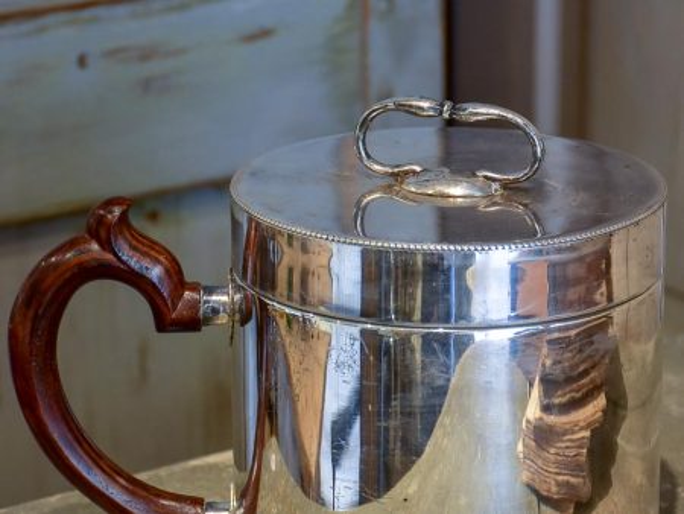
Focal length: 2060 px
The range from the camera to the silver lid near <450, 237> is 24.5 in.
